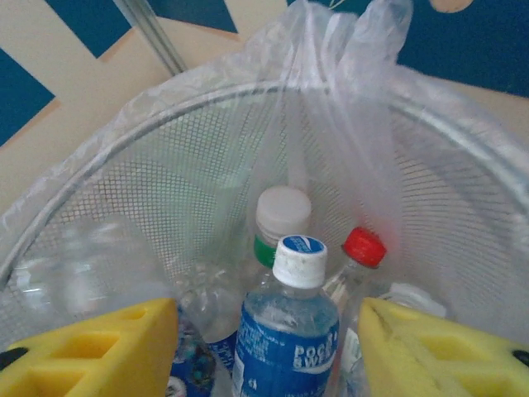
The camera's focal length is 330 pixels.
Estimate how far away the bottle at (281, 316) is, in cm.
19.7
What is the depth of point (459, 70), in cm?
31.1
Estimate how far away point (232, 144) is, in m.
0.211
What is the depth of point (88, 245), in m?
0.204
